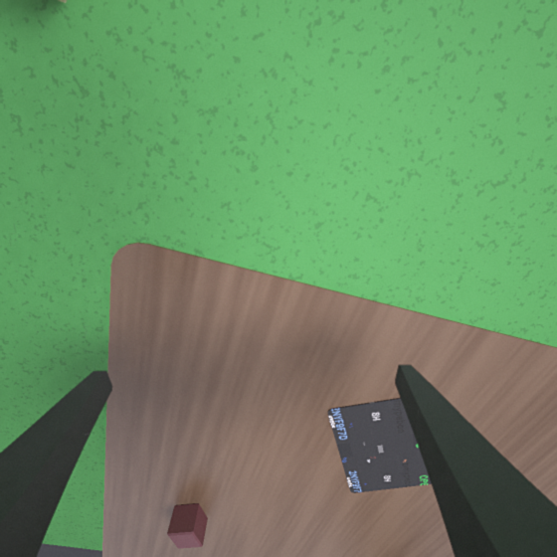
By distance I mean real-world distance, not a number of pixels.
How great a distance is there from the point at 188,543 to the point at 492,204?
269 millimetres

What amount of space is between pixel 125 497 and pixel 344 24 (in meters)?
0.293

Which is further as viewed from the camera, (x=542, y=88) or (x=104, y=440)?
(x=104, y=440)

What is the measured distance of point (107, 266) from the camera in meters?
0.141

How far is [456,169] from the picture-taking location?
0.118m

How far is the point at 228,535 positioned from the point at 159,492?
0.240 feet

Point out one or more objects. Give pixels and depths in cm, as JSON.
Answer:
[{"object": "block", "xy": [187, 525], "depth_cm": 22.3}, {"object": "card", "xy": [377, 446], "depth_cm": 19.7}]

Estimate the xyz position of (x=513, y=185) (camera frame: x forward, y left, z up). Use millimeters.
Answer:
(121, -85, 33)

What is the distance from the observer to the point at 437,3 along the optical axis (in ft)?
0.313

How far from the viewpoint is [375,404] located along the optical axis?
0.585 ft

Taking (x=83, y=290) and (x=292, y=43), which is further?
(x=83, y=290)

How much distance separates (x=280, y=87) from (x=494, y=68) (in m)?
0.066

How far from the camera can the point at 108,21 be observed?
9.9 cm

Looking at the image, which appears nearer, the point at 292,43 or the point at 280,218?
the point at 292,43

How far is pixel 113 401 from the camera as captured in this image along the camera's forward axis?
0.183 metres

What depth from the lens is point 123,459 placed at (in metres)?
0.210

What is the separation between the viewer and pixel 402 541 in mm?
258

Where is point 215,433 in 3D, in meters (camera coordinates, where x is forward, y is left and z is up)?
(0.195, 0.037, -0.090)
